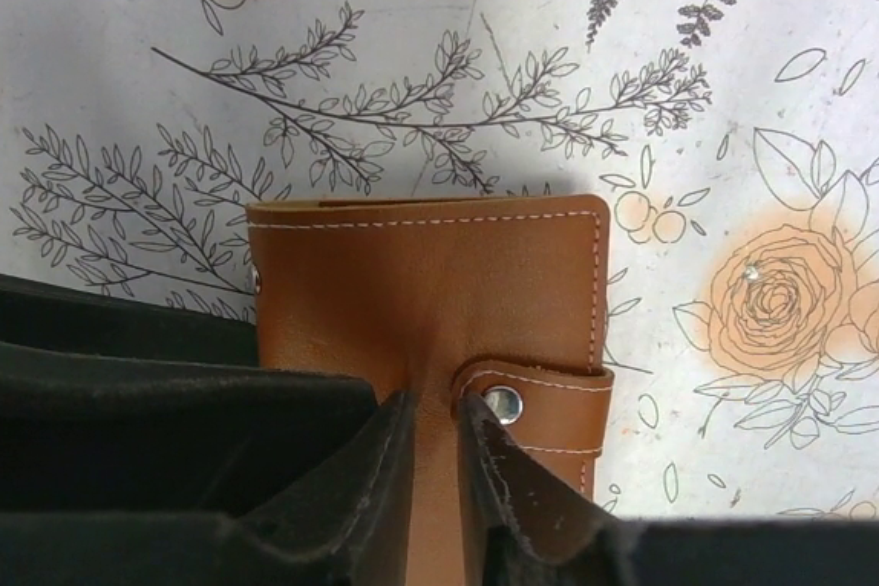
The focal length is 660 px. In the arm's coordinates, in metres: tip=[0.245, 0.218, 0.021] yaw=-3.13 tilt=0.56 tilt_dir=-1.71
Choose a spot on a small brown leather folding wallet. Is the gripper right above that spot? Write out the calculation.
Small brown leather folding wallet: at (434, 297)
Going straight down, the gripper lands at: (434, 405)
Offset right in the picture ~ 0.000 m
Offset up in the picture ~ 0.025 m
Picture right, in the arm's axes = (cos(yaw), sin(yaw)) = (cos(-3.13), sin(-3.13)) = (-1.000, -0.012)
Picture up, in the arm's axes = (-sin(yaw), cos(yaw)) = (0.012, -1.000)
Move = offset right * picture right + offset up * picture up = 0.000 * (-1.000, -0.012) + 0.025 * (0.012, -1.000) = (0.000, -0.025) m
Goal = tip + move = (0.245, 0.218) + (0.000, -0.025) = (0.245, 0.193) m
Length of the move = sqrt(0.000**2 + (-0.025)**2) = 0.025 m
Lined up (within 0.02 m)? 0.025 >= 0.02, so no
